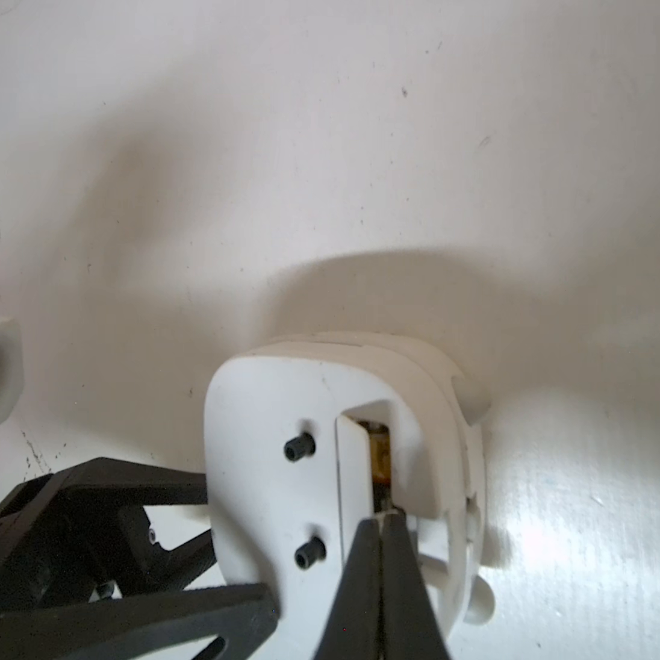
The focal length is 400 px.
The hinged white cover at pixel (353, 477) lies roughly 1.6 cm from the fingertips.
